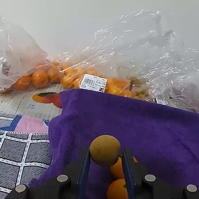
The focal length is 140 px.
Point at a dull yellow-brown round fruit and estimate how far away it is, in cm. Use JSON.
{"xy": [105, 150], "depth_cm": 10.6}
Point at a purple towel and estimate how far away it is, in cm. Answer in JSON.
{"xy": [142, 126], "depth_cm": 25.5}
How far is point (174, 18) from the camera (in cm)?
28.9
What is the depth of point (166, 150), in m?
0.222
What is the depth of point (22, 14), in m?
0.247
